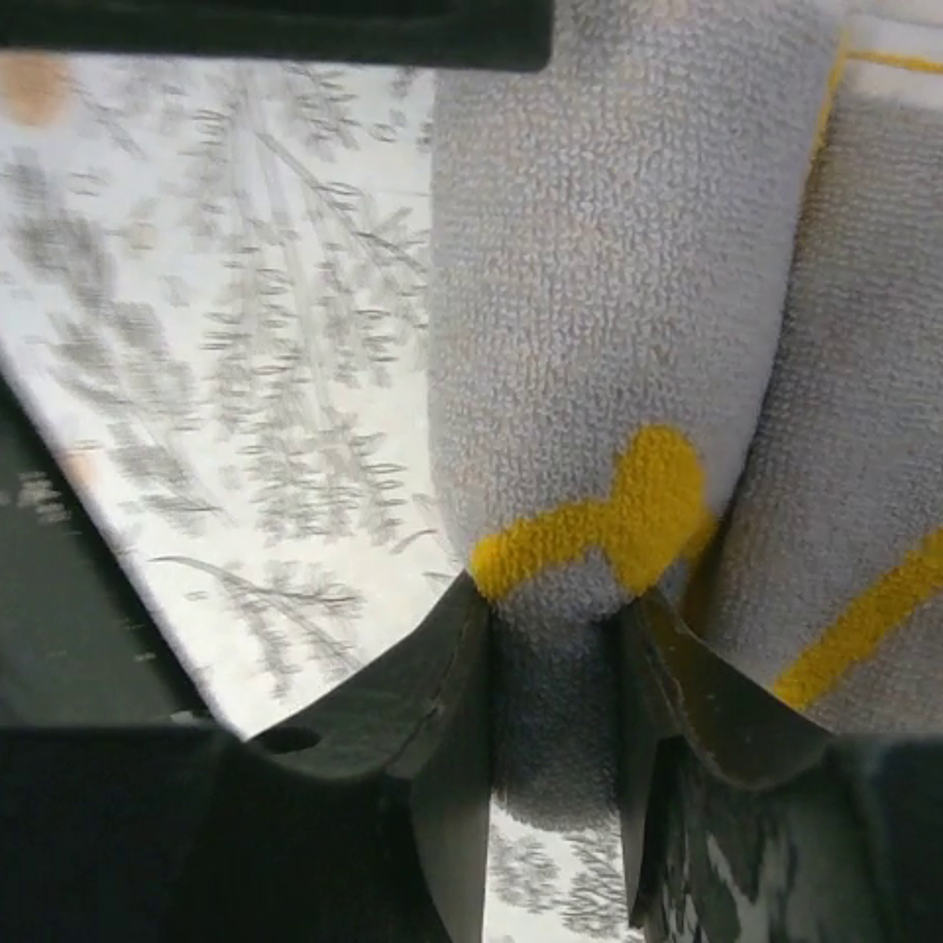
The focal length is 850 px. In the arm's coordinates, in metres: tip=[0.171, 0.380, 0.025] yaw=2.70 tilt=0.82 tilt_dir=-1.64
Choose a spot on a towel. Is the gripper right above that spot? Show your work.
Towel: pixel (619, 162)
Going straight down, the gripper lands at: (600, 554)
Error right in the picture: about 0.021 m
Error up in the picture: about 0.062 m
Picture right, in the arm's axes = (cos(yaw), sin(yaw)) = (cos(2.70), sin(2.70)) = (-0.904, 0.427)
Picture up, in the arm's axes = (-sin(yaw), cos(yaw)) = (-0.427, -0.904)
Move = error right * picture right + error up * picture up = 0.021 * (-0.904, 0.427) + 0.062 * (-0.427, -0.904) = (-0.045, -0.047) m
New position = tip + move = (0.171, 0.380) + (-0.045, -0.047) = (0.126, 0.333) m
Length of the move = sqrt((-0.045)^2 + (-0.047)^2) = 0.065 m
Lined up (within 0.02 m)? 0.065 >= 0.02, so no
